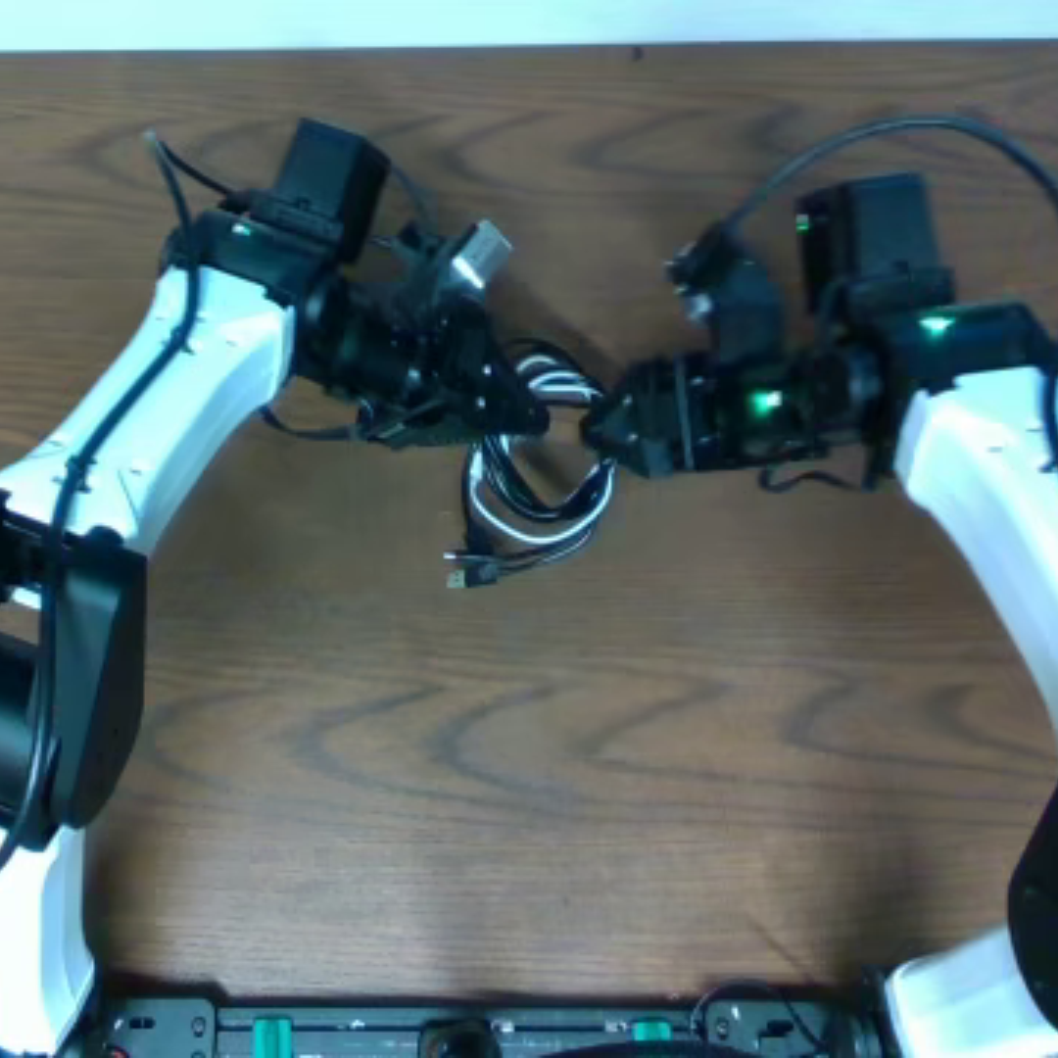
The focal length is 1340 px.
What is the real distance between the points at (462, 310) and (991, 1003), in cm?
41.8
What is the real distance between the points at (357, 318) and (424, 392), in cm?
5.6
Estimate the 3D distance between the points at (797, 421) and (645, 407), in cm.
8.3
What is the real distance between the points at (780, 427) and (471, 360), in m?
0.172
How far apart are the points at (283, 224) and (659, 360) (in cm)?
21.9
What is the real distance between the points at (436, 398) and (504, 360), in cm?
7.6
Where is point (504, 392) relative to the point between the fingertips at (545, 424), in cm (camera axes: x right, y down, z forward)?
-2.6, -1.9, -0.7
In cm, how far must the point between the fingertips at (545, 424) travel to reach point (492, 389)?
3.9
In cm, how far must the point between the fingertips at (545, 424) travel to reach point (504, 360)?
5.4
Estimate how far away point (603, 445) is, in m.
0.793
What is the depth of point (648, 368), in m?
0.737
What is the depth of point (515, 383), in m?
0.791
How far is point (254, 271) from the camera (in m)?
0.626
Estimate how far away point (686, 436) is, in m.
0.720
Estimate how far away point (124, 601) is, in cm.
48.3
